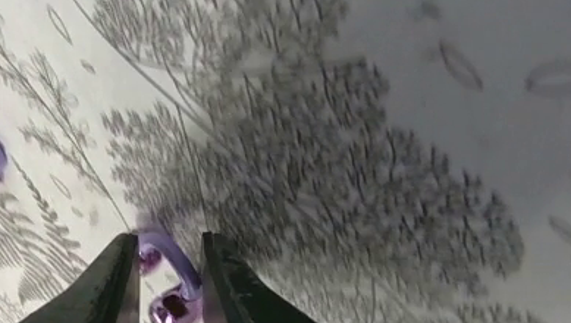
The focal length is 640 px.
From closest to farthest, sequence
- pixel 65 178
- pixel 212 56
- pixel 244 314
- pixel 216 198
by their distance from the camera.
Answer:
pixel 244 314 → pixel 212 56 → pixel 216 198 → pixel 65 178

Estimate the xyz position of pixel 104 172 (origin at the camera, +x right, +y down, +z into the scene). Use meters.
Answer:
(-0.048, 0.003, 0.162)

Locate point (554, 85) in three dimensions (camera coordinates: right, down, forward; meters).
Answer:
(0.034, -0.010, 0.088)

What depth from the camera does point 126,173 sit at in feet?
0.511

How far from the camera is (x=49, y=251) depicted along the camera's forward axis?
21.2 cm

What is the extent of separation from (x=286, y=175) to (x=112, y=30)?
4.7 centimetres

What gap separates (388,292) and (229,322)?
45 mm

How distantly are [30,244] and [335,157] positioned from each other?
14.9 cm

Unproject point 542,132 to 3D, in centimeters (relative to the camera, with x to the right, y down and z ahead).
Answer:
(3.4, -0.4, 9.3)

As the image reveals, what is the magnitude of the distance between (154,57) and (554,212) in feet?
0.247

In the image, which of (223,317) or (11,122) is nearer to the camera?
(223,317)

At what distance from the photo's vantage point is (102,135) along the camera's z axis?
15.3cm

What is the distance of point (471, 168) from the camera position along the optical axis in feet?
0.334

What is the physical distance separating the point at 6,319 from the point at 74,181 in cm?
15.6

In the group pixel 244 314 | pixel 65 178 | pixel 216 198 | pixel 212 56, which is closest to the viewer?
pixel 244 314

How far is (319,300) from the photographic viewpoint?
0.141 meters

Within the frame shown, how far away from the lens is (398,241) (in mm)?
118

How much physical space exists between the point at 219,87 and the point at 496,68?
0.050 m

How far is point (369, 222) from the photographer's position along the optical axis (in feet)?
0.393

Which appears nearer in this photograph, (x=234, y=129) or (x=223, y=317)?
(x=223, y=317)

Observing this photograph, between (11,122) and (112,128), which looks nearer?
(112,128)

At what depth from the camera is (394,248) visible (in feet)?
0.395

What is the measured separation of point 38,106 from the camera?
16.2 cm
